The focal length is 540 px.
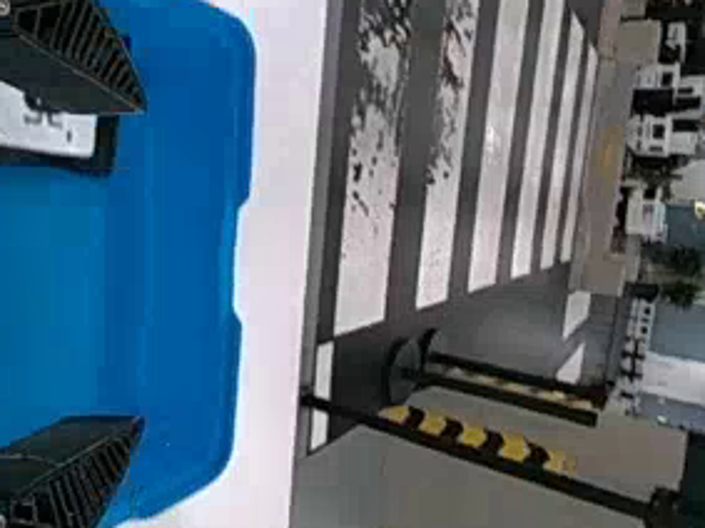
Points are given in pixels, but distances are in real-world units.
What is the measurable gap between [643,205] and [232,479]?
9008 mm

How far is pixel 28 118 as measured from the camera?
0.279 meters

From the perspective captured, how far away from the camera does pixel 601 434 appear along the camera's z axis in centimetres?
248.5

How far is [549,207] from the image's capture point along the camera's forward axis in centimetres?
488.2

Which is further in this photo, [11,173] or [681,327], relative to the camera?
[681,327]

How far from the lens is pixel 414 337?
8.893 feet

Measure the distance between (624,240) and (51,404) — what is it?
917.9cm

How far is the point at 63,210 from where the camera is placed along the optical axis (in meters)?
0.340

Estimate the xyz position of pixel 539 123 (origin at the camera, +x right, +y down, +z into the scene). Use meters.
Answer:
(1.434, -1.084, 4.173)

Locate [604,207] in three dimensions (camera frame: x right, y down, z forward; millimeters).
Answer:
(3010, -673, 6515)

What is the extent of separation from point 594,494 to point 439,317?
1594 millimetres

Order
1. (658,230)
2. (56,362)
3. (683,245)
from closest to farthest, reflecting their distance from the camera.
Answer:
(56,362)
(658,230)
(683,245)

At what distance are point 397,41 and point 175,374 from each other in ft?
6.713

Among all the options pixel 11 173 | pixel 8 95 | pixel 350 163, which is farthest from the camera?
pixel 350 163

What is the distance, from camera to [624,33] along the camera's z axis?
582.1 cm

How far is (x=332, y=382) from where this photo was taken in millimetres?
2131

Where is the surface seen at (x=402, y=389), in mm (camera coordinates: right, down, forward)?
(241, 614, 2636)

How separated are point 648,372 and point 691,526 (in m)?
11.741

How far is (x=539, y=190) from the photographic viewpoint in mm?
4486

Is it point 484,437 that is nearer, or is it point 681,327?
point 484,437

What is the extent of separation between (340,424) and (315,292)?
62.2 cm

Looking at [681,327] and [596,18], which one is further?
[681,327]

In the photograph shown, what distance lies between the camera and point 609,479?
7.005 feet
